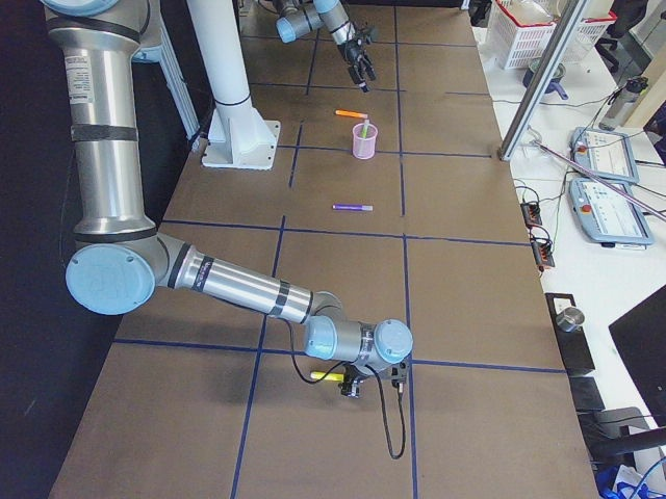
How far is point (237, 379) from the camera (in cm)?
98.4
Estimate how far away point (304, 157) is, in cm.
145.2
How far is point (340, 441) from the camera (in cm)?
89.9
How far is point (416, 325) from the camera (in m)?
1.061
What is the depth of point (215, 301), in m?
1.104
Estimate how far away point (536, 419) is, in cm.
92.7
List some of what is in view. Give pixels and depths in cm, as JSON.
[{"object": "small steel cup", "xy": [568, 320], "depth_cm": 107.8}, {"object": "aluminium frame post", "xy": [567, 20], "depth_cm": 103.0}, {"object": "long metal rod", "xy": [551, 152], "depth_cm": 158.9}, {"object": "black box under cup", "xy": [574, 347], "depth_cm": 106.8}, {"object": "white red plastic basket", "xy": [520, 32], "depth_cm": 179.3}, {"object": "pink mesh pen holder", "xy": [363, 139], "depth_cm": 145.5}]
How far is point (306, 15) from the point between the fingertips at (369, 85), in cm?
30.7
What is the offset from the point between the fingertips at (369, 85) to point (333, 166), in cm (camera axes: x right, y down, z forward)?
-12.8, 27.1, 7.3
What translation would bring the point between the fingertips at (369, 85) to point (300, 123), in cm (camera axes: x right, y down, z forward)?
-26.3, 6.5, 21.3
